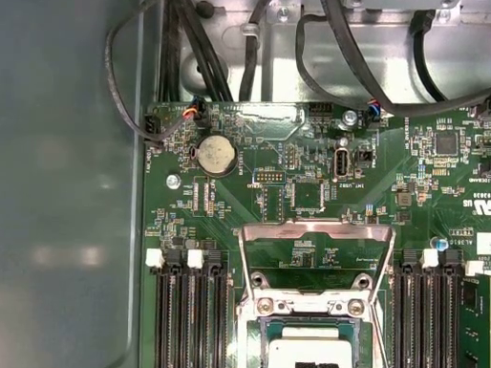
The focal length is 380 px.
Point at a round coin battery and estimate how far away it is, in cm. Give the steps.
Location: (214, 156)
Opposite edges: (202, 138), (230, 171)
Size in pixels = sqrt((230 - 202)**2 + (171 - 138)**2) = 43 px
Actual size ~ 2.3 cm
Depth = focal length * actual size / size in pixels = 380 * 2.3 / 43 = 20.3 cm
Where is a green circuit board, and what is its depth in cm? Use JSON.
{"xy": [298, 189], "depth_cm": 20.3}
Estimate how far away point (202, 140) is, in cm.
19.9
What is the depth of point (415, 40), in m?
0.211
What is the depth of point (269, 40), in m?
0.222
